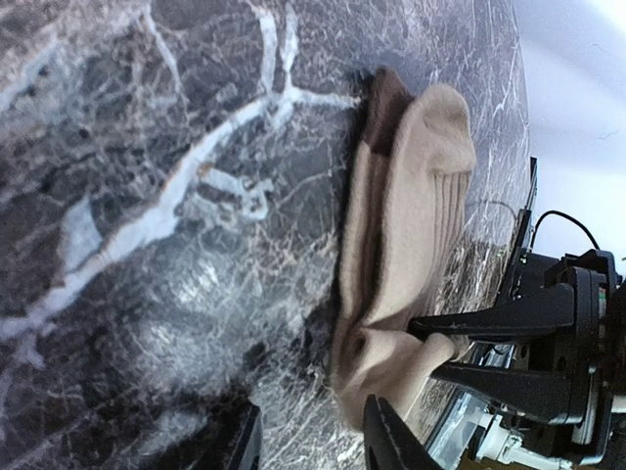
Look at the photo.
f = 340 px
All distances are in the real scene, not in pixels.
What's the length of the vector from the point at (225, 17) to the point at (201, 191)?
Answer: 41 millimeters
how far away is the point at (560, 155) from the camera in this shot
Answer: 448 millimeters
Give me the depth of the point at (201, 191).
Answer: 71 millimeters
